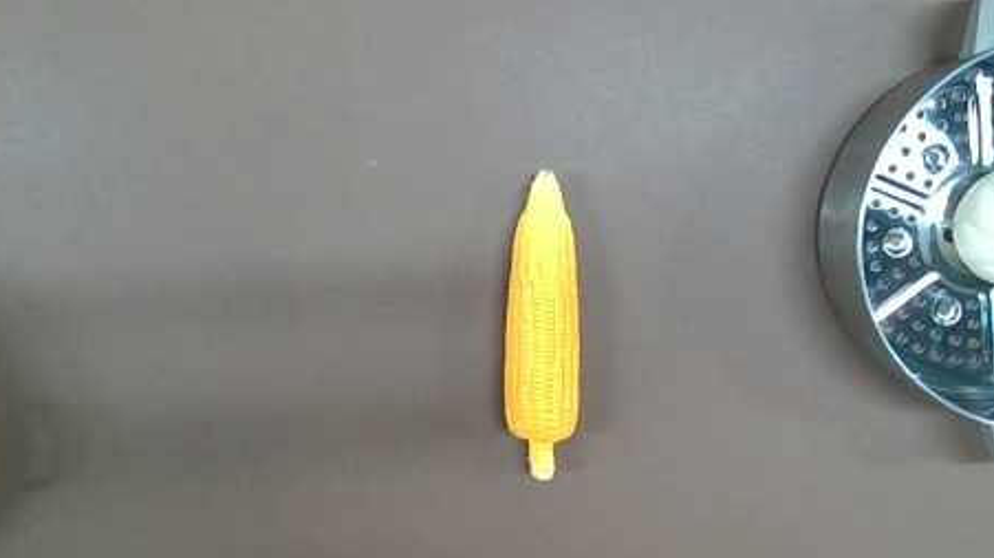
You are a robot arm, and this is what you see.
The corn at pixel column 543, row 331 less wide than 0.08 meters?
Yep.
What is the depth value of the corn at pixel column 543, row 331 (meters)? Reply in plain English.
The distance between the lens and the corn at pixel column 543, row 331 is 0.545 meters.
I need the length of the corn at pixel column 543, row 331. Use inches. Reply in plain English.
The maximum extent of the corn at pixel column 543, row 331 is roughly 8.1 inches.
